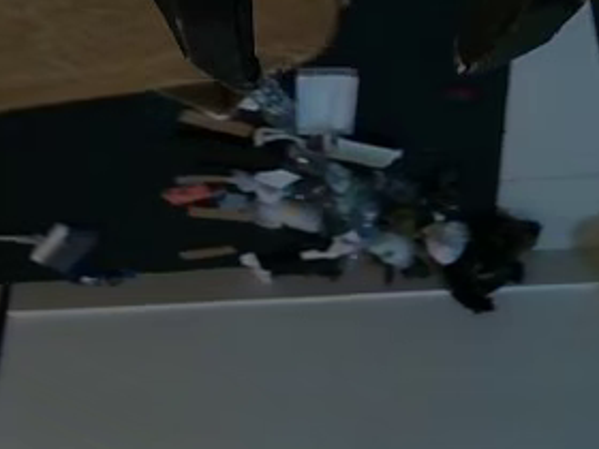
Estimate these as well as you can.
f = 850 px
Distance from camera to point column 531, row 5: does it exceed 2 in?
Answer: Yes
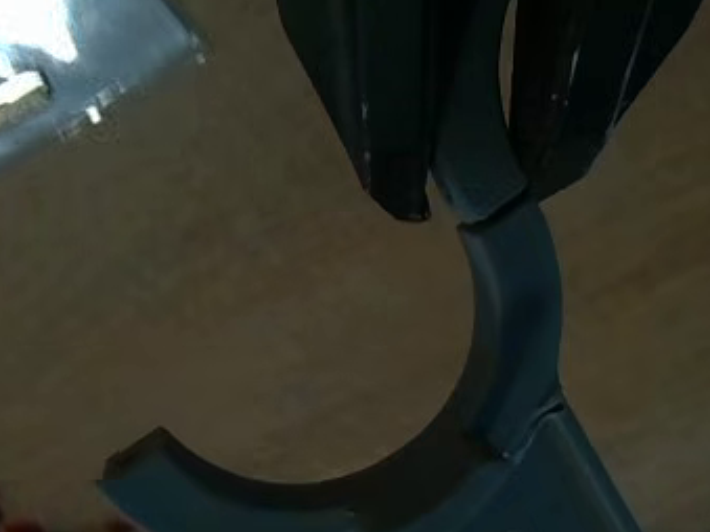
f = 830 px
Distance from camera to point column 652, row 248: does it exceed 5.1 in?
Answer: Yes
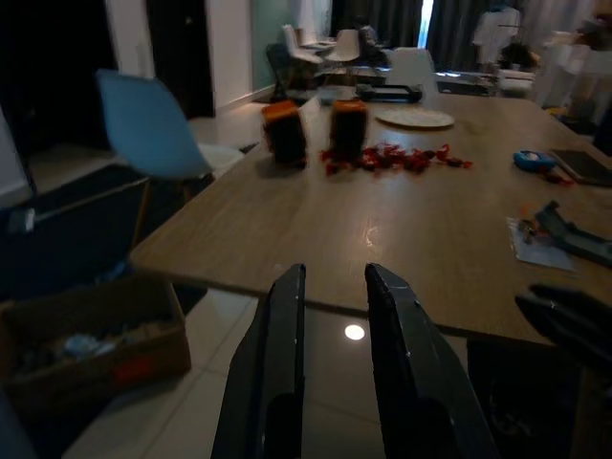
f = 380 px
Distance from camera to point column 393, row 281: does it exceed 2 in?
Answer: Yes
